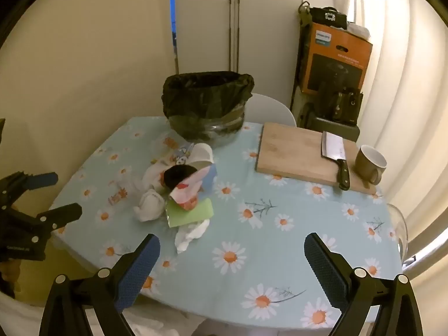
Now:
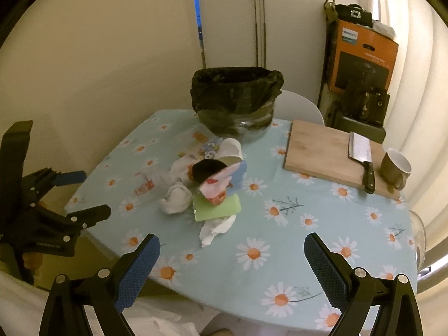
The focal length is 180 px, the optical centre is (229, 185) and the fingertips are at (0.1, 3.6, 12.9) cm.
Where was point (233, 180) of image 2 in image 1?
[203, 184]
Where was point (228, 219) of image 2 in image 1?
[201, 224]
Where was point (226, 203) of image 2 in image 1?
[198, 207]
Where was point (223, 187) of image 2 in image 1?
[194, 192]
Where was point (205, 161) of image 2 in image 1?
[177, 167]
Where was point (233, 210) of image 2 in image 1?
[206, 214]
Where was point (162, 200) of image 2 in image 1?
[135, 208]
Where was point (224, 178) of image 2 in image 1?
[194, 183]
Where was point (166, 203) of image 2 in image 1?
[140, 210]
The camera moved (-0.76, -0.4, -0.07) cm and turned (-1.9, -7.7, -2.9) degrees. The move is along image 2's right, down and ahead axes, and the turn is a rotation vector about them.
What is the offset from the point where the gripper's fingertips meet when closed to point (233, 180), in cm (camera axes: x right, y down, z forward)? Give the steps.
In image 1: (203, 184)
Lens distortion: small
Without the rotation = (203, 184) rotated by (1.9, 7.7, 2.9) degrees = (228, 177)
Shift in x = 228 - 233 = -5 px, too small to triangulate
Depth ~ 29.7 cm
Right of the camera ~ 0.5 cm
Down from the camera ~ -0.9 cm
Offset = (right, down, depth) - fingertips = (0.5, -0.9, 29.7) - (0.1, 3.6, 12.9) = (0.4, -4.5, 16.8) cm
If I closed now, would that point be between the fingertips? no
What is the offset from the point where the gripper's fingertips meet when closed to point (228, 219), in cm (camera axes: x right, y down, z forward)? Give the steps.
In image 1: (201, 224)
Lens distortion: small
Without the rotation = (201, 224) rotated by (1.9, 7.7, 2.9) degrees = (224, 217)
Shift in x = 224 - 228 = -4 px, too small to triangulate
Depth ~ 31.1 cm
Right of the camera ~ -0.3 cm
Down from the camera ~ 6.0 cm
Offset = (right, down, depth) - fingertips = (-0.3, 6.0, 31.1) - (0.1, 3.6, 12.9) = (-0.4, 2.4, 18.2) cm
If I closed now, would that point be between the fingertips? no
